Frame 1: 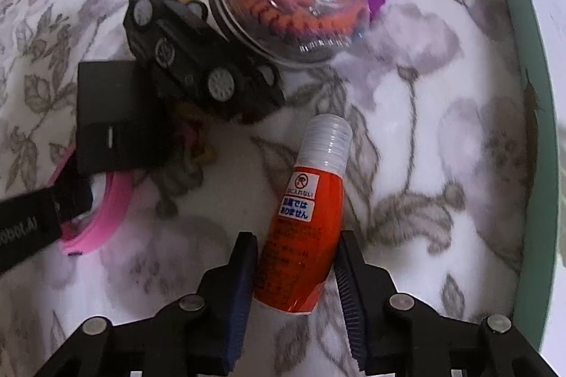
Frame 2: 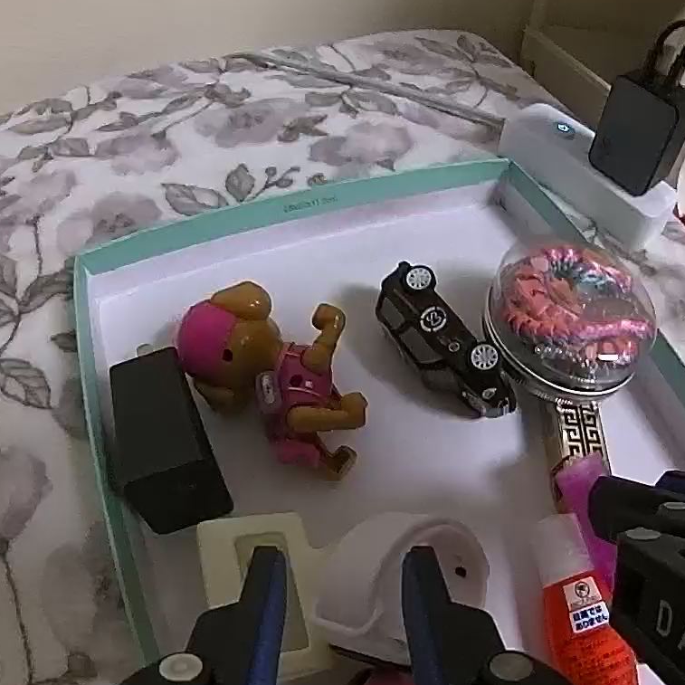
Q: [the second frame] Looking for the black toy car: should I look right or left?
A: right
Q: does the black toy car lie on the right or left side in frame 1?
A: left
